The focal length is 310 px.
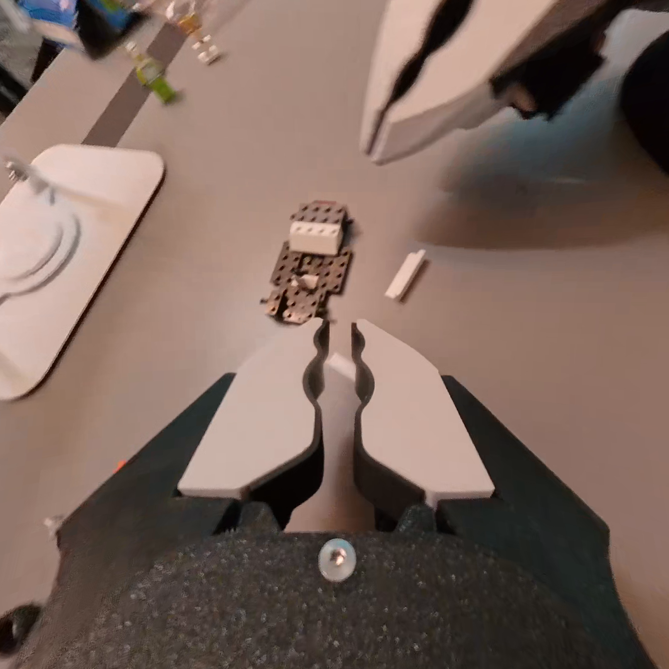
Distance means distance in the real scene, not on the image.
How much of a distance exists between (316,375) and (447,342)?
9.5 cm

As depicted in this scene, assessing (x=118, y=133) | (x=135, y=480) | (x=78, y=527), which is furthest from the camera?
(x=118, y=133)

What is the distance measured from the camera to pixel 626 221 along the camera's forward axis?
0.17 m

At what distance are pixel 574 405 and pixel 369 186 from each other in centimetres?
18.0

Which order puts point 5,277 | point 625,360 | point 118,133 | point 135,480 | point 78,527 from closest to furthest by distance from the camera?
1. point 135,480
2. point 625,360
3. point 78,527
4. point 5,277
5. point 118,133

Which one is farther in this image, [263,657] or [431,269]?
[431,269]

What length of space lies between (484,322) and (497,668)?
0.15 metres

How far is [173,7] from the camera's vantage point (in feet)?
1.14

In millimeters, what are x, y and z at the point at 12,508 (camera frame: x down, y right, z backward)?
(109, -199, -196)

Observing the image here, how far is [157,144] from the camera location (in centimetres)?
29.5

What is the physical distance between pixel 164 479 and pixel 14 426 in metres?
0.24

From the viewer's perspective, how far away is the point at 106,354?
8.74 inches

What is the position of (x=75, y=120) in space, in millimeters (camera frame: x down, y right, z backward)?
(-222, -269, -342)

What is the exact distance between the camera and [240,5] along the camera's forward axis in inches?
13.58

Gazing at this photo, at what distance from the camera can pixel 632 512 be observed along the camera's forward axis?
0.12m

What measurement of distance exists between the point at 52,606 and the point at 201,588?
0.02 m

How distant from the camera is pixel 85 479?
0.19m

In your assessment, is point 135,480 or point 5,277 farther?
point 5,277

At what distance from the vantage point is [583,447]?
13.7 cm

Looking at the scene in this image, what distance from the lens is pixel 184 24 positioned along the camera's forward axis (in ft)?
0.97

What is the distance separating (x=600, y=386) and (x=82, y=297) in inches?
13.21

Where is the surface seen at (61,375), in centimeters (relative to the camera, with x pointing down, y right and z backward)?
(3.0, -19.2, -22.5)

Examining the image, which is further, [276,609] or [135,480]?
[135,480]
